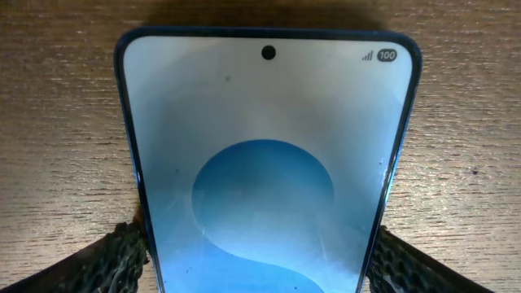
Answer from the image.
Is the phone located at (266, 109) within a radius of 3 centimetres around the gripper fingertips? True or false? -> False
